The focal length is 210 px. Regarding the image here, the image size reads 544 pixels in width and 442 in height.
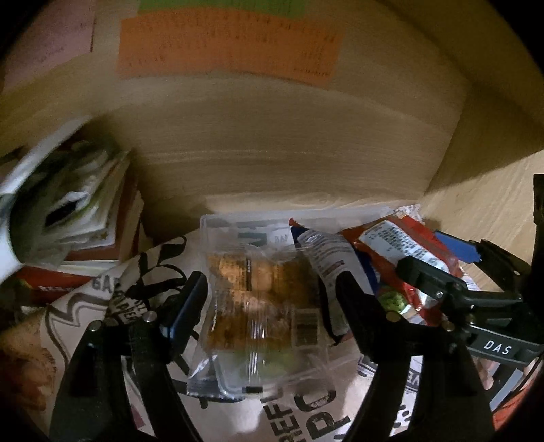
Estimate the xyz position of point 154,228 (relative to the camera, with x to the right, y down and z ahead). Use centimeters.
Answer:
(-14.7, 1.2, 23.3)

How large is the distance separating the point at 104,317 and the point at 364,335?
7.00 inches

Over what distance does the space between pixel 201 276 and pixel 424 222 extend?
1.518 ft

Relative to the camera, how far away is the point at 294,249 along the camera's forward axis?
0.16m

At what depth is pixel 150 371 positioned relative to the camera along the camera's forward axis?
0.05 metres

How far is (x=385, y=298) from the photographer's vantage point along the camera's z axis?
162mm

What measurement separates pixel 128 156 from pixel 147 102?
0.177 feet

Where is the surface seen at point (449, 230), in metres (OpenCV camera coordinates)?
(0.362, 0.023, 0.310)

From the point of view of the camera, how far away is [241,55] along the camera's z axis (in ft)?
0.46

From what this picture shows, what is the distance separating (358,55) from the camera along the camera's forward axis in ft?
0.52

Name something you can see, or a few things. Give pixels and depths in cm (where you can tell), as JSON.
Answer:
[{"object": "clear plastic tray", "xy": [238, 221]}, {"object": "red bag", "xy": [401, 241], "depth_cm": 14.4}, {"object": "blue-and-white packet", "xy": [326, 258], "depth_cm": 14.9}]

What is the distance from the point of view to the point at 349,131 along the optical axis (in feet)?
0.75

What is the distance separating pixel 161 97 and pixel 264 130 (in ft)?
0.35

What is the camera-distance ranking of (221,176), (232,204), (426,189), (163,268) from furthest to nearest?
(426,189), (232,204), (221,176), (163,268)

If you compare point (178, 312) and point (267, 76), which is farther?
point (267, 76)

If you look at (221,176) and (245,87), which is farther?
(221,176)

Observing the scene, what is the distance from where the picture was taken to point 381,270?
0.14m

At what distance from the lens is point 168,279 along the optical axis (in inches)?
7.70
